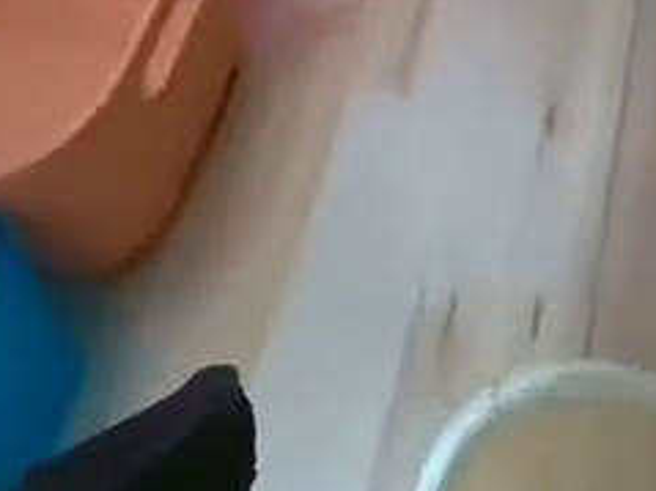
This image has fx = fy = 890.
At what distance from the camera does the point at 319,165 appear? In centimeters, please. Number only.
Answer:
31.3
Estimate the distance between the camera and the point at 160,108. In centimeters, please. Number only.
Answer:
27.1
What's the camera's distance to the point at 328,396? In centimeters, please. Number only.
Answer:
27.1
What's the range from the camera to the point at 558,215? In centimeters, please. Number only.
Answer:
28.8
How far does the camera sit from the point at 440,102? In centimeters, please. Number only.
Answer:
31.8
